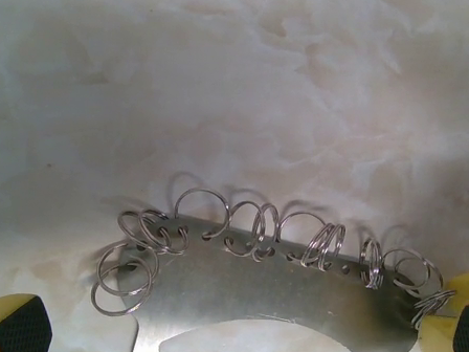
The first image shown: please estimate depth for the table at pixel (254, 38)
19.1 cm
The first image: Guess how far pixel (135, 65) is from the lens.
17.2 cm
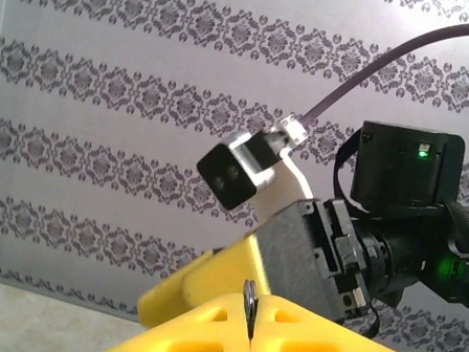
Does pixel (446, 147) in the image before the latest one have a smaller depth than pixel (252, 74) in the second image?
yes
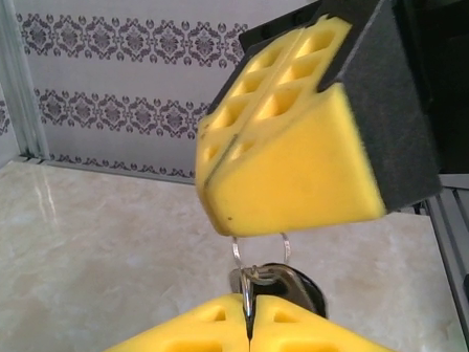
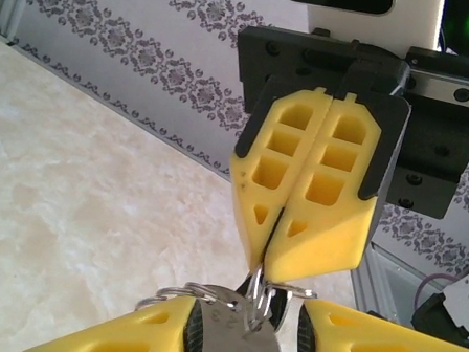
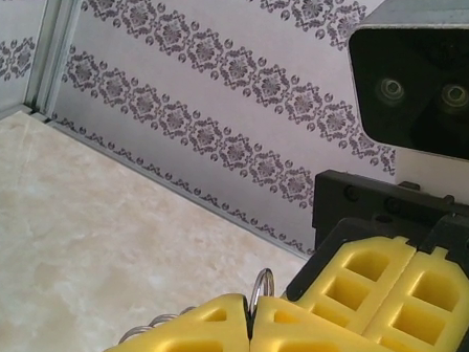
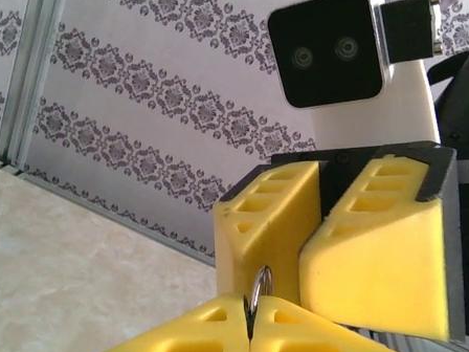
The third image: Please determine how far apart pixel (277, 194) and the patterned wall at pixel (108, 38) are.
66.9 cm
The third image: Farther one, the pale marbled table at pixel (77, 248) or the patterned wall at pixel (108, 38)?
the patterned wall
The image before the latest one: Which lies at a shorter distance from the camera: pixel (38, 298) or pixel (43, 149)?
pixel (38, 298)
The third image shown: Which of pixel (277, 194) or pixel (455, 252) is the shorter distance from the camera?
pixel (277, 194)
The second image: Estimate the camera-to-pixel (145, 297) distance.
23.4 cm
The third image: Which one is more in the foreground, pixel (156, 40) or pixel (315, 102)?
pixel (315, 102)
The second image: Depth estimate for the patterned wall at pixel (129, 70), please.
67.9 cm
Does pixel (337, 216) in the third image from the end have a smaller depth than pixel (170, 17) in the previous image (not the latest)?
yes
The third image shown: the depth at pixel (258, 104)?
10.7 cm
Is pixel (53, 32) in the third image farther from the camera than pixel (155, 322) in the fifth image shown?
yes
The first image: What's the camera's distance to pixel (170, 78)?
17.7 cm
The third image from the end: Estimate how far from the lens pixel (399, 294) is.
75.5 cm
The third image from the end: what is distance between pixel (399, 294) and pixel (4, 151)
68.0 cm
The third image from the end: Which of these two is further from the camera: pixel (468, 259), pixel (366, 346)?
pixel (468, 259)
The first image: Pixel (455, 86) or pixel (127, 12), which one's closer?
pixel (127, 12)
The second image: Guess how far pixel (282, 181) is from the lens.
26.7 cm
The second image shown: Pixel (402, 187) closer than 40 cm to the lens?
yes
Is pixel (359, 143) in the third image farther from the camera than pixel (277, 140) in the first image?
no
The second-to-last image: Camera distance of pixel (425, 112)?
11.6 cm
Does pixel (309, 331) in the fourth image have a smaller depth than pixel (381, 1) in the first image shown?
yes
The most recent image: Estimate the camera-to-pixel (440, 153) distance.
12.9 cm
